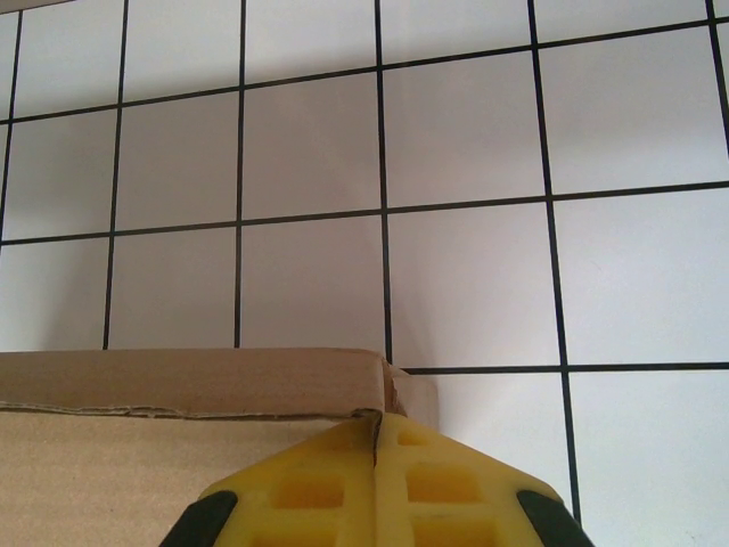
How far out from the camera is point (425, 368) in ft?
0.882

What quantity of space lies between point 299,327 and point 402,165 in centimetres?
12.3

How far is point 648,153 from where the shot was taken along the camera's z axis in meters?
0.262

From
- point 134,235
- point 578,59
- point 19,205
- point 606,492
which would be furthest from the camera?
point 19,205

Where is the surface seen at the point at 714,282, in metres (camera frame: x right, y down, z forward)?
(0.193, 0.002, 0.245)

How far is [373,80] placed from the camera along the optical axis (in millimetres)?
302

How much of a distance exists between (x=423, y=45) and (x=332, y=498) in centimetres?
30.0

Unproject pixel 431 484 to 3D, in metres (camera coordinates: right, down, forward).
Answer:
(0.011, 0.033, 0.071)

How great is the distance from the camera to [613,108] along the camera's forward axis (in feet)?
0.882

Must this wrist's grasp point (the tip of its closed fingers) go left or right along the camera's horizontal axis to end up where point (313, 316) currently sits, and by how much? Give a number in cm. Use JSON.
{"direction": "left", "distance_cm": 3.4}

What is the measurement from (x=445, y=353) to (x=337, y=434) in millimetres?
194

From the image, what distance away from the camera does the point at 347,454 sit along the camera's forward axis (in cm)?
7.5

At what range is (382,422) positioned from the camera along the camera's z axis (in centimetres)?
8.7

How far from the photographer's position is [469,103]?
287 mm

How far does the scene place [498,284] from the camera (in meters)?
0.268

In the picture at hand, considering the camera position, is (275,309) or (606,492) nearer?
(606,492)

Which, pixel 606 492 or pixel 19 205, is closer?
pixel 606 492

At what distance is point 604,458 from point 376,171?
21.4cm

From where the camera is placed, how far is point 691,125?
0.850 ft

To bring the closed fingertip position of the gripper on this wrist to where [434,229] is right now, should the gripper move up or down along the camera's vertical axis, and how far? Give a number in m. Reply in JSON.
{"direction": "up", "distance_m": 0.065}

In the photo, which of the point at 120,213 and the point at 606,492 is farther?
the point at 120,213

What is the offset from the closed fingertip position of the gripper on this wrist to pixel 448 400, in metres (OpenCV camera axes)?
(0.047, 0.037, 0.171)

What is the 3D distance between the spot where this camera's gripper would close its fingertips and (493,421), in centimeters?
18.6

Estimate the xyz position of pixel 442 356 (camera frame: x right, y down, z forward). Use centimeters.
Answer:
(4.7, 4.6, 26.8)

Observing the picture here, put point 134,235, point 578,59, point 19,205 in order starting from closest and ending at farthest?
point 578,59 → point 134,235 → point 19,205

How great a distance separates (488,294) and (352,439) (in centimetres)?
20.3

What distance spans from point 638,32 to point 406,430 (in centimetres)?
30.5
